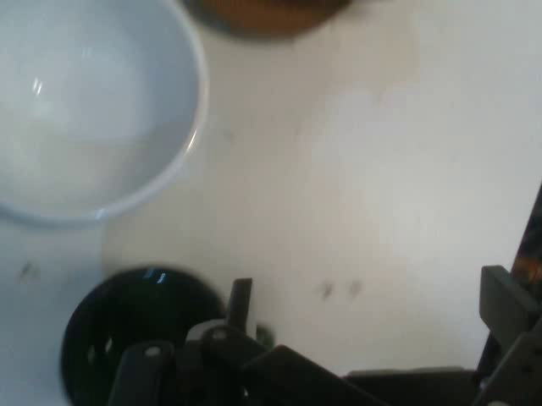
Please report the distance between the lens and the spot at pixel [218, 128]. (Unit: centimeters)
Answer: The camera is 36.5 cm from the spot at pixel [218, 128].
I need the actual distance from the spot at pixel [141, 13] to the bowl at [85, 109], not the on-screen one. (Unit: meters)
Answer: 0.069 m
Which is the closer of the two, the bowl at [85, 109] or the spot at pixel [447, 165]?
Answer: Looks like the bowl at [85, 109].
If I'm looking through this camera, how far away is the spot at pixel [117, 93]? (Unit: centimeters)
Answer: 33.4 cm or so.
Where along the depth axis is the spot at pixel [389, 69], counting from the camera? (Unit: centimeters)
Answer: 39.3 cm from the camera.
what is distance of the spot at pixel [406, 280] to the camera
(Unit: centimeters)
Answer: Looks like 37.3 cm.
